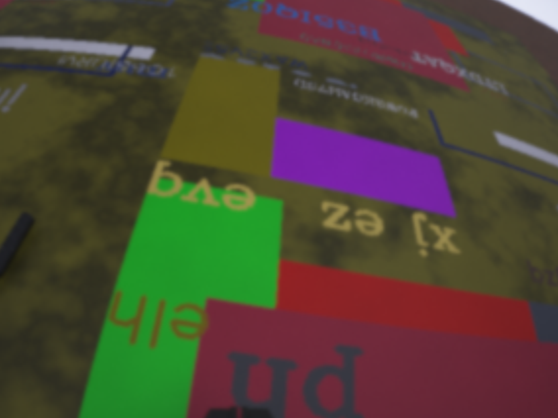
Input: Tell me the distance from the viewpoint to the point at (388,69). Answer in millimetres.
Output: 300
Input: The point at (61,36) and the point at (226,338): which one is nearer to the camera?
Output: point at (226,338)
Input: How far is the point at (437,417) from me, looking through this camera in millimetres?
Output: 133
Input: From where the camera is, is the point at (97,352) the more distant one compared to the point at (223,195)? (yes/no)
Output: no
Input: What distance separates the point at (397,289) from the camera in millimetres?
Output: 168
